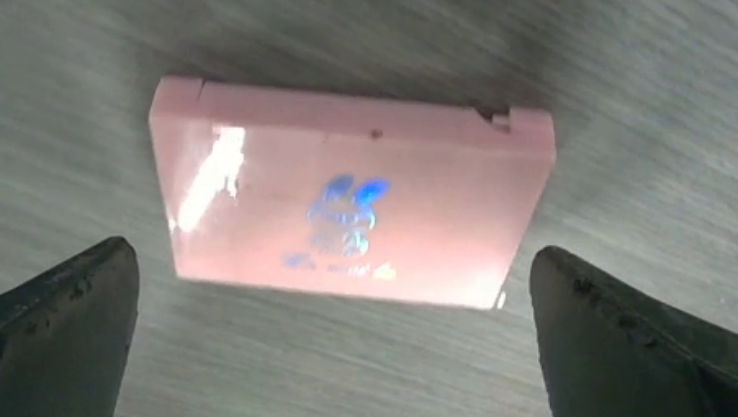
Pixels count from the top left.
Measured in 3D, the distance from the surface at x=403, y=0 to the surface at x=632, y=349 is 0.064 metres.
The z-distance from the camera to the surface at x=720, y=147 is 0.138 metres.
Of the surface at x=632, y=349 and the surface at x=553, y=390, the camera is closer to the surface at x=632, y=349.
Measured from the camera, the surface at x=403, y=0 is 0.116 metres away.
